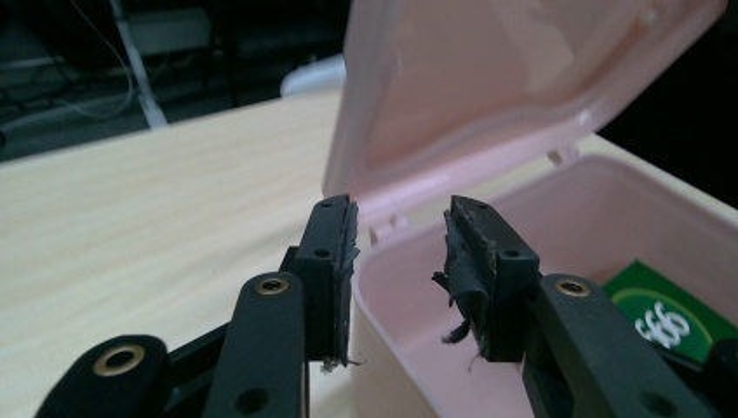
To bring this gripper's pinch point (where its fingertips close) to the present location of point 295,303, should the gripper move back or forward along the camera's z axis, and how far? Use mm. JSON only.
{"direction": "back", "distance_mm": 48}

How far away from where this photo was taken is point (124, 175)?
0.391m

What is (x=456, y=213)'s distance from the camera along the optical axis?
0.100 metres

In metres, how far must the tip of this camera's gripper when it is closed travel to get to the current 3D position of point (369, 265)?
0.071

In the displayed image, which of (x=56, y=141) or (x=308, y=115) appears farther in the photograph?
(x=56, y=141)

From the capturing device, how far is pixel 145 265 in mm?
313

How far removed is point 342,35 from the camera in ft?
4.237

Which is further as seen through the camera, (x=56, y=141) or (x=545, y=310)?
(x=56, y=141)

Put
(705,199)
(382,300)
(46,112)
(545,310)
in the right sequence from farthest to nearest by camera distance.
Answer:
(46,112)
(705,199)
(382,300)
(545,310)

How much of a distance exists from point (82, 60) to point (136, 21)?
52.1 centimetres

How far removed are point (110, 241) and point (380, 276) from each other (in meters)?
0.269

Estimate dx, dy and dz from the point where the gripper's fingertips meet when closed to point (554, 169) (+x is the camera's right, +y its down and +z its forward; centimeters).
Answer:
(11.1, -3.2, 13.2)

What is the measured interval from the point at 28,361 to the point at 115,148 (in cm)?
24.6

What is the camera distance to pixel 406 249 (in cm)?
19.5

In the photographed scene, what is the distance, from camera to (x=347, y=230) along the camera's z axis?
0.091 metres

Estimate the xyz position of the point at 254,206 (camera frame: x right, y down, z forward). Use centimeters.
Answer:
(-11.1, -0.2, 37.4)

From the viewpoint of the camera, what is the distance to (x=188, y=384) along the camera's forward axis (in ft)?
0.205

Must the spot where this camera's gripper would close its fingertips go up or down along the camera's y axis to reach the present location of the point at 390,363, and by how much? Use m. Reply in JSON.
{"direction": "down", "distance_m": 0.056}

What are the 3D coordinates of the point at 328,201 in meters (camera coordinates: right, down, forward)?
(-0.011, -0.002, 0.103)

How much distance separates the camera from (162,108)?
159.9 cm

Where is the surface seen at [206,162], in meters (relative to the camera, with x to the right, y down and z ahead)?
(-0.179, -0.050, 0.417)

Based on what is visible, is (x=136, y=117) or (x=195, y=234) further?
(x=136, y=117)

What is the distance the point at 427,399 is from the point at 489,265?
7.6 centimetres

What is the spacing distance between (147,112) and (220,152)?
135.2 centimetres

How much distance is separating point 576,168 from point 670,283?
0.304 feet

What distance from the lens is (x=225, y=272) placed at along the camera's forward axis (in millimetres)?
315

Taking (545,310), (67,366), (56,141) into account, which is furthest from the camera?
(56,141)
